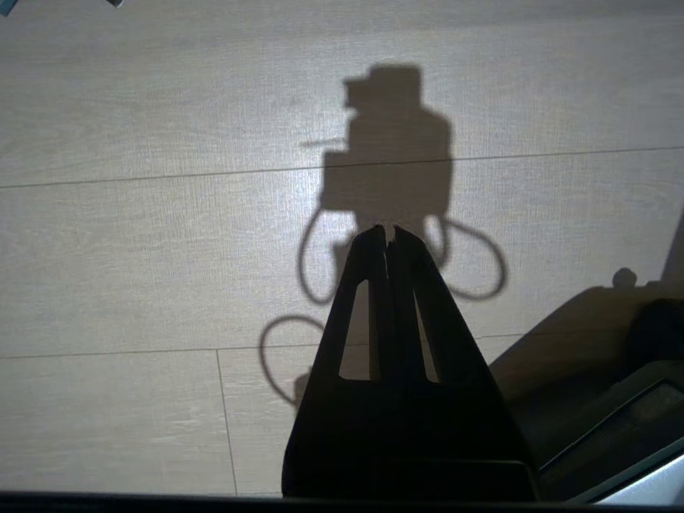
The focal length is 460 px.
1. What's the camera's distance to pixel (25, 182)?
501 mm
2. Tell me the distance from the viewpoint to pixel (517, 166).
479 mm
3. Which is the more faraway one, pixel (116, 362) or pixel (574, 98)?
pixel (116, 362)
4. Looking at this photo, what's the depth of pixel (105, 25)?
461 mm
